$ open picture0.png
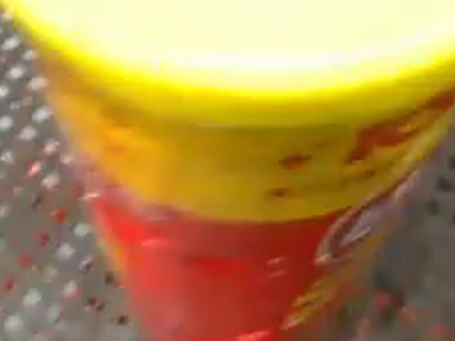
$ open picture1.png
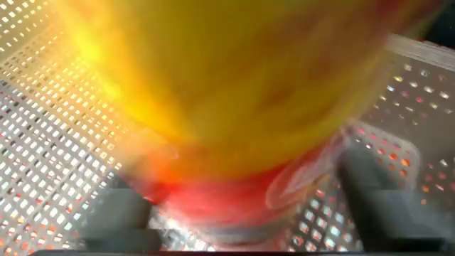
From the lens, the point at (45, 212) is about 0.23 m away.
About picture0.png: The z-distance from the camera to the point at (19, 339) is 0.28 m.
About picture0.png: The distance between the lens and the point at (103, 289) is 0.28 m.
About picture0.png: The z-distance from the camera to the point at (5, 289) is 0.28 m.
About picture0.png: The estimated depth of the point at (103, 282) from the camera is 0.28 m.
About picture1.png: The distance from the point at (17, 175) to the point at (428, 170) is 0.40 m.
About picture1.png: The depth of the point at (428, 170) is 0.19 m.
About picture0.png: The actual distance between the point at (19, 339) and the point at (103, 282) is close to 0.04 m.
